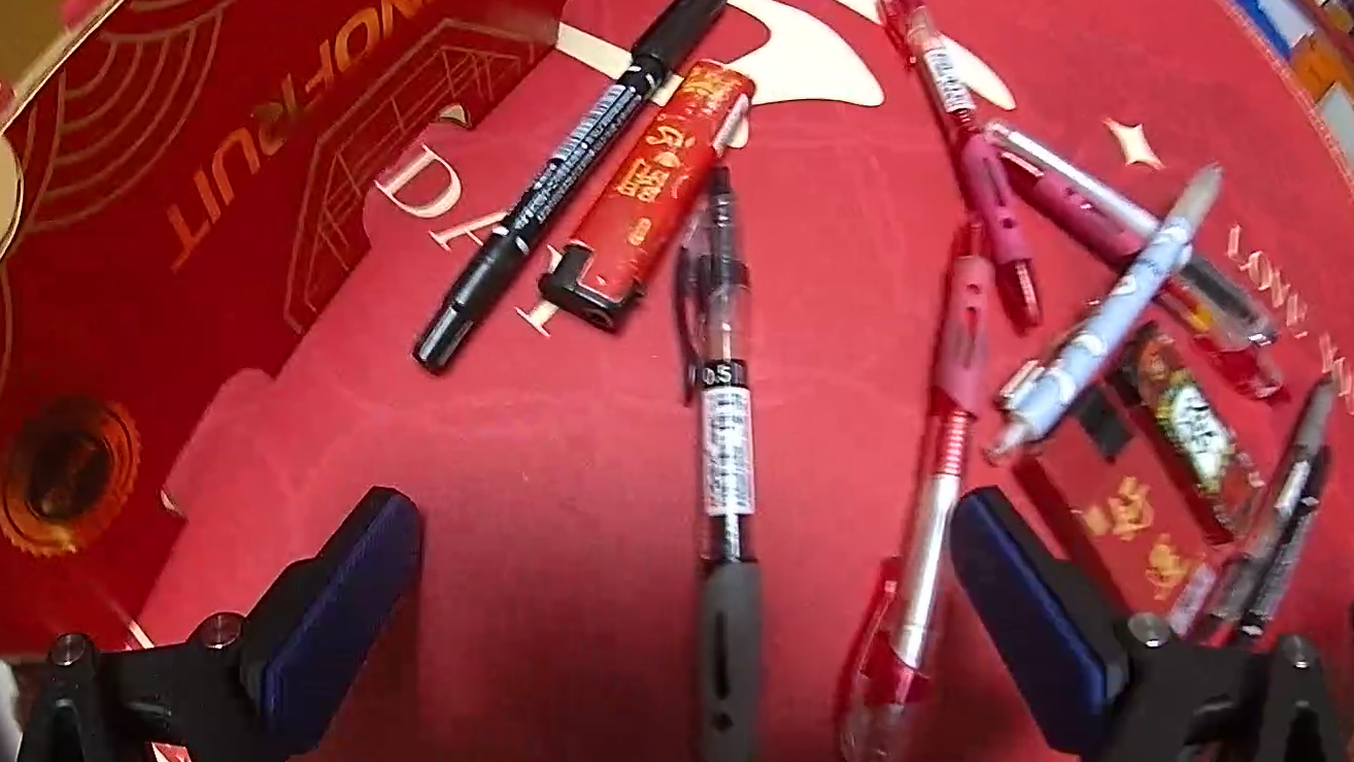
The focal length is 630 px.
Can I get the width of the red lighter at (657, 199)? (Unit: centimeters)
Best guess: 1.9 centimeters.
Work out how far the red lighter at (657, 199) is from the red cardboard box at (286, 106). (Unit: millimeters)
They're about 78 millimeters apart.
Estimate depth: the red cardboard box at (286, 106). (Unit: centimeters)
8.7 centimeters, roughly.
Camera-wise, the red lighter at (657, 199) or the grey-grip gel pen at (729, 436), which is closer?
The nearer one is the grey-grip gel pen.
